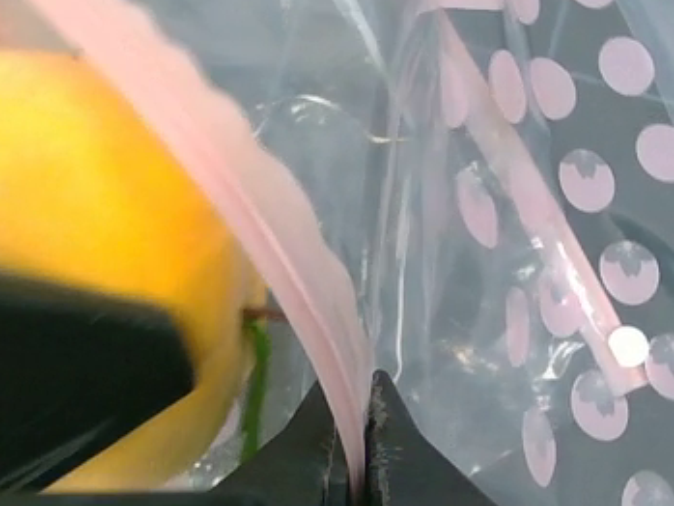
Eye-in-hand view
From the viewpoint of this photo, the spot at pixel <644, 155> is 31.2 cm away.
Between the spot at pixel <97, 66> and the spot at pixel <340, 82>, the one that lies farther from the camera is the spot at pixel <340, 82>.
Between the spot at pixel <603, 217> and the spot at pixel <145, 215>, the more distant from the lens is the spot at pixel <603, 217>.
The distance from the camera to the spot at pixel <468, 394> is 28.2 cm.
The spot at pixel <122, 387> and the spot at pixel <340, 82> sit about 23.9 cm from each other.
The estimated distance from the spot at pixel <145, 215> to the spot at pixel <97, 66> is 2.7 cm.
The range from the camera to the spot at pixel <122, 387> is 10.1 cm.
